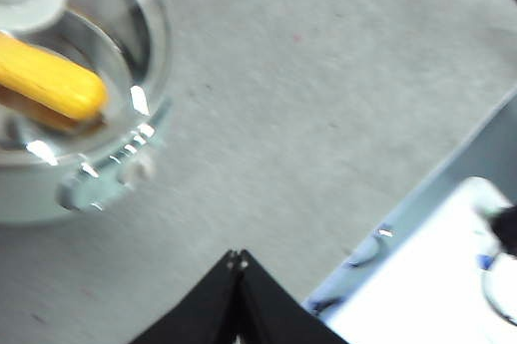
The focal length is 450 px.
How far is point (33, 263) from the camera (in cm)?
40.6
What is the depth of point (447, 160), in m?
0.612
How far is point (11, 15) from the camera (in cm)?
30.1
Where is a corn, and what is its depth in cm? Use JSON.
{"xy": [42, 76], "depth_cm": 37.5}
